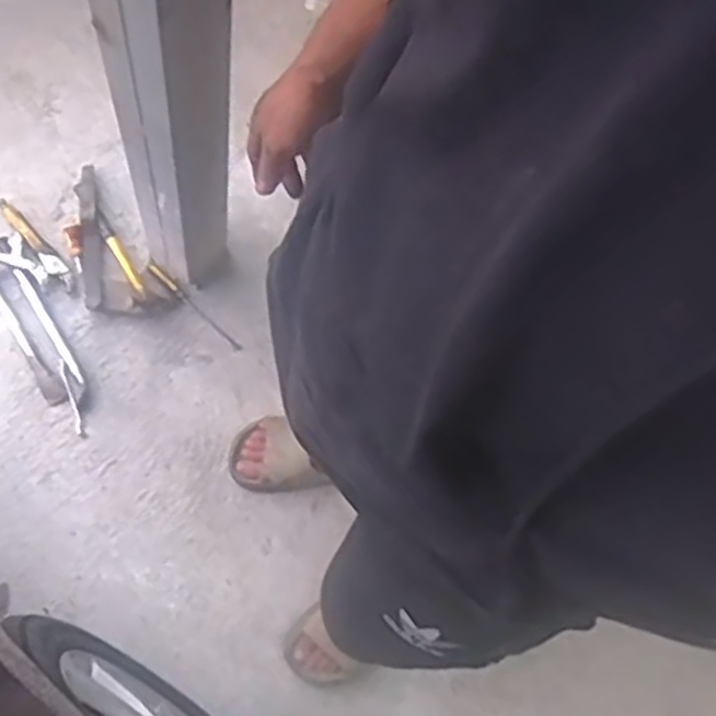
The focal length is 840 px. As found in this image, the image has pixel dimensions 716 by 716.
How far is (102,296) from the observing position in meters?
1.430

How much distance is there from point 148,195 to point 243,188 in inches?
14.82

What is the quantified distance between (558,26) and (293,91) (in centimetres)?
42.2

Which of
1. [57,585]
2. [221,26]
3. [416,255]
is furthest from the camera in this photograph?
[57,585]

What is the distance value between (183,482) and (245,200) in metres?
0.532

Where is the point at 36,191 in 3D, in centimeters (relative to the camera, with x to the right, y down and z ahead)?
(-60.3, -31.3, 150.2)

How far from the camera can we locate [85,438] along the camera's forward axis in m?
1.408

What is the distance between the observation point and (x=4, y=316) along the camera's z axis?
142.5cm

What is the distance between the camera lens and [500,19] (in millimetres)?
301

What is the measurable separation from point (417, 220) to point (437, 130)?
0.140 ft

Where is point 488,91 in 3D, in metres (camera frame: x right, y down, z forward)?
(0.049, -0.102, 0.322)

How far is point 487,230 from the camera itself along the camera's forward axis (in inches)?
13.35

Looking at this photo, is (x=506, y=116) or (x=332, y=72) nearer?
(x=506, y=116)

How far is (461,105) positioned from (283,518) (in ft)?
3.846

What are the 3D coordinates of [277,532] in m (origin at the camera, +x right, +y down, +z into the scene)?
(-0.140, 0.295, 1.443)

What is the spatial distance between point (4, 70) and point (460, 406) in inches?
62.42

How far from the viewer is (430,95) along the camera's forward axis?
362mm

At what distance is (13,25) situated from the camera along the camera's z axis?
5.326ft

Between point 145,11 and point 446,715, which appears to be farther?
point 446,715

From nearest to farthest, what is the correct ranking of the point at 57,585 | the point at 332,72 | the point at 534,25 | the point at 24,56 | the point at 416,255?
the point at 534,25
the point at 416,255
the point at 332,72
the point at 57,585
the point at 24,56

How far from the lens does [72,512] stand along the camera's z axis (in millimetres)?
1386

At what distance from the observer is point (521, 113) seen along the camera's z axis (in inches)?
12.02

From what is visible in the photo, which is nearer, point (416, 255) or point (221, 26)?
point (416, 255)
